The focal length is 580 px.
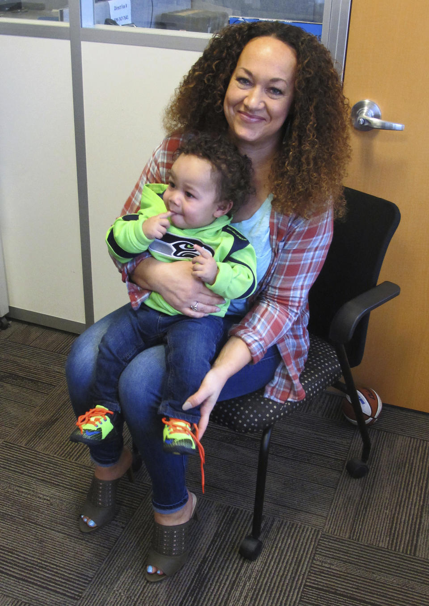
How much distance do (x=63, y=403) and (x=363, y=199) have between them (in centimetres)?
127

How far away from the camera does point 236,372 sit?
1383 mm

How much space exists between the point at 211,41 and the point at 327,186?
0.49m

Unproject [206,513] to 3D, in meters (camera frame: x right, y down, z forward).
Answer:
(-0.02, 0.61, 1.71)

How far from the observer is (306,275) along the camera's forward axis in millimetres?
1438

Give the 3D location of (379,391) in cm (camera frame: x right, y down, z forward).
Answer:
(61, 33, 216)

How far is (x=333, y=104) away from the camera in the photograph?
140 centimetres

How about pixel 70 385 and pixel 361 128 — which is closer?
pixel 70 385

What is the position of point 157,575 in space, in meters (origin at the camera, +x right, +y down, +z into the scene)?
(-0.15, 0.69, 1.49)

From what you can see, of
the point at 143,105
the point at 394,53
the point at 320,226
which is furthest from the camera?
the point at 143,105

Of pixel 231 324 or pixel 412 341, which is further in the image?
pixel 412 341

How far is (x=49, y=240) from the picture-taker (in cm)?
238

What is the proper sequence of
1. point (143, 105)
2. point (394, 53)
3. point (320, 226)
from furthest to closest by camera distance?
point (143, 105), point (394, 53), point (320, 226)

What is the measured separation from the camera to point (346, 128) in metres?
1.46

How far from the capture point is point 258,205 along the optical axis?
4.80ft

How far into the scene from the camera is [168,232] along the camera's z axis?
1.39 metres

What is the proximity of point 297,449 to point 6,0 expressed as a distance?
1927 millimetres

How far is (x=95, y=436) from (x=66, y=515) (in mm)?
438

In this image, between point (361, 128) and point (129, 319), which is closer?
point (129, 319)

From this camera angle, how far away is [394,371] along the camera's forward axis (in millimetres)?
2100

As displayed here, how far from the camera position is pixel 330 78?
1379mm

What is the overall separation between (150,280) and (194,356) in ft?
0.76

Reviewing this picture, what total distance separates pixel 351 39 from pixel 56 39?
3.28 feet
